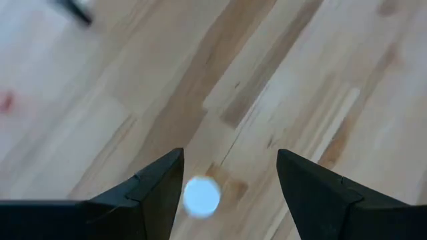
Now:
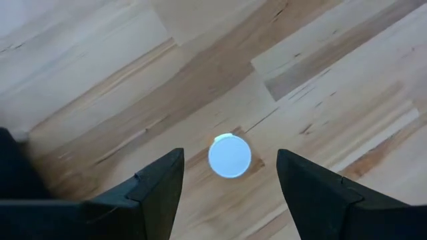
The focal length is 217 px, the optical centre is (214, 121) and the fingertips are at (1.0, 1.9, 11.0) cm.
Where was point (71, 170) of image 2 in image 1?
out of view
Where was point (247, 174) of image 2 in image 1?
[235, 201]
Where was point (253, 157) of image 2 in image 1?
[234, 185]
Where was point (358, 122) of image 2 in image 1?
[312, 118]
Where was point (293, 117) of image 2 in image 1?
[255, 136]
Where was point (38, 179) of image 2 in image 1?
out of view
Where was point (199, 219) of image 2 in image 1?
out of view
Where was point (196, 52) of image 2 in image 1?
[154, 117]
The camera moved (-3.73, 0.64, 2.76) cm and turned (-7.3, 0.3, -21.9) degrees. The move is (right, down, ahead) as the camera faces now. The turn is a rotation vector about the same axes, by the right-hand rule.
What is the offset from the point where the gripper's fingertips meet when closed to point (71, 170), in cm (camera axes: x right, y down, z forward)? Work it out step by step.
Same point in image 1: out of view, so can't triangulate
Depth ~ 19.4 cm
Right of the camera ~ -13.0 cm
Down from the camera ~ 4.4 cm
From the fingertips = (right, down, depth) - fingertips = (-13.0, 4.4, 19.4) - (1.0, 1.9, 11.0) = (-14.0, 2.5, 8.4) cm
Between the fingers? no
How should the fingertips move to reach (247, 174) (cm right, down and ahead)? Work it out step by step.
Same point in image 1: (235, 201)
Lens distortion: small
Without the rotation = (235, 201) rotated by (7.3, -0.3, 21.9) degrees = (208, 173)
Shift in x = 208 - 247 = -39 px
Pixels from centre = 208 - 214 = -6 px
Depth = (focal length * move right - pixels from centre * move ahead) / shift = (217 * (-3.73) - (-6) * 2.76) / (-39) = (-809.41 - (-16.56)) / (-39) = -792.85 / (-39) = 20.3 cm
Right of the camera = (x - centre x) * depth / focal length = (247 - 214) * 20.3 / 217 = 3.1 cm
Down from the camera = (y - centre y) * depth / focal length = (174 - 121) * 20.3 / 217 = 5.0 cm
From the fingertips = (right, down, depth) - fingertips = (3.1, 5.0, 20.3) - (1.0, 1.9, 11.0) = (2.1, 3.1, 9.3) cm
Between the fingers? no
